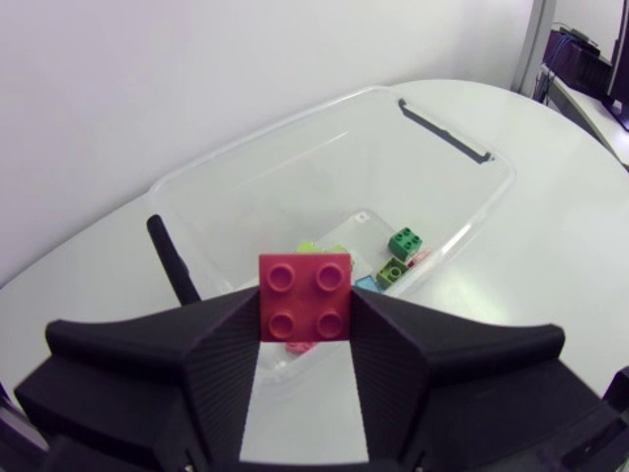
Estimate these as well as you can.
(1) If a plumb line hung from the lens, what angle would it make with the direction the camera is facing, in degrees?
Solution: 35 degrees
